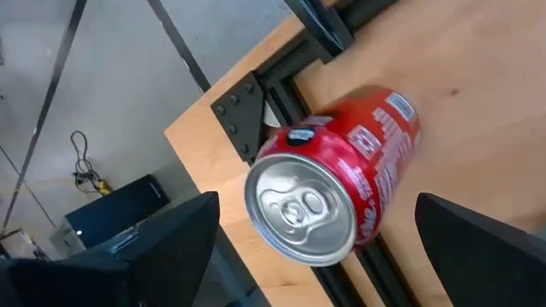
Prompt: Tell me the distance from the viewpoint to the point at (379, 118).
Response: Roughly 15 cm.

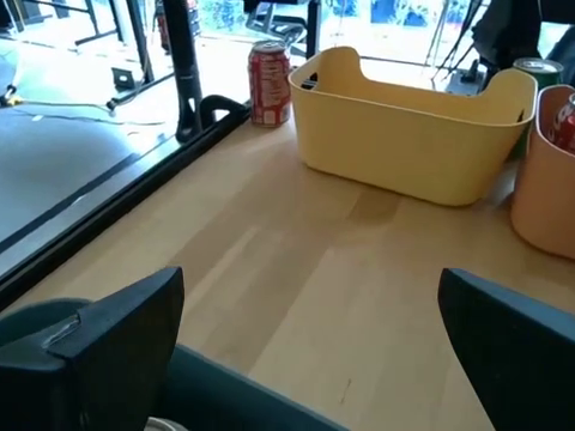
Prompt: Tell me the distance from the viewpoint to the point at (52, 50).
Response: Roughly 395 cm.

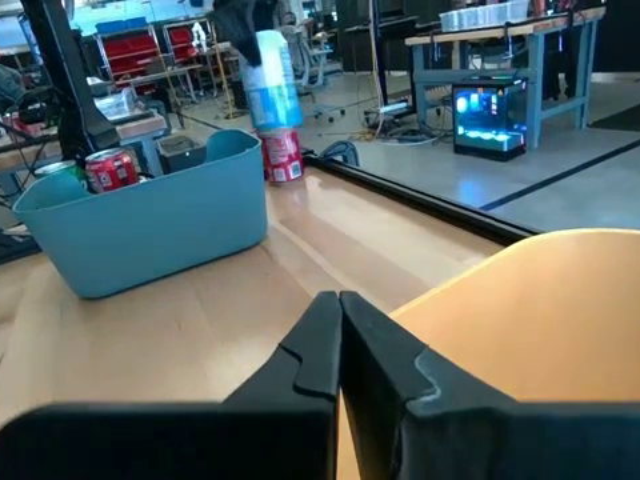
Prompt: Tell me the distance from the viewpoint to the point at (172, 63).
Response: Roughly 504 cm.

